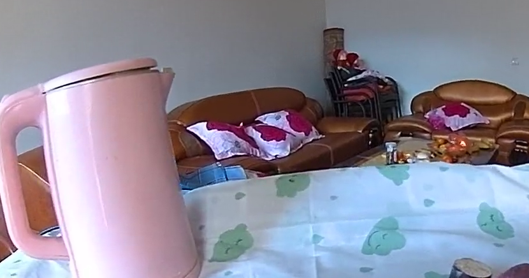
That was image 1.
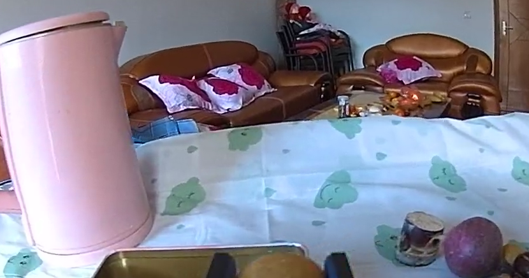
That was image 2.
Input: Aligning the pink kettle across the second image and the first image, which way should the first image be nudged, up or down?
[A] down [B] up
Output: B
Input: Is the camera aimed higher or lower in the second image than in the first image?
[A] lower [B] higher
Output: A
